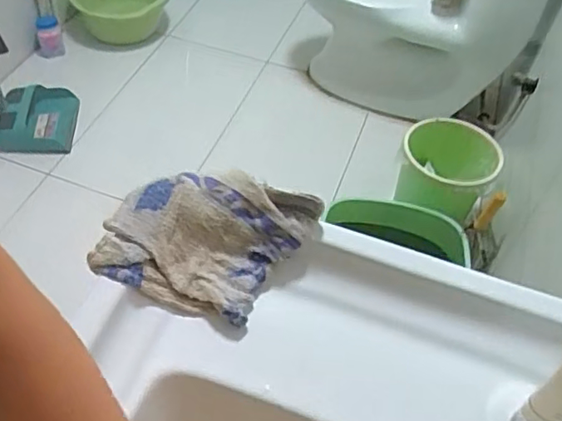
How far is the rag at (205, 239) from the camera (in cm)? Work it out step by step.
Edge pixels: (88, 263), (323, 203)
True size ≈ 21.0 cm
Size in the image = √((323 - 88)² + (263 - 203)²) = 243 px
Focal length ≈ 580 px
Depth = focal length · true size / size in the image = 580 · 21.0 / 243 = 50.1 cm
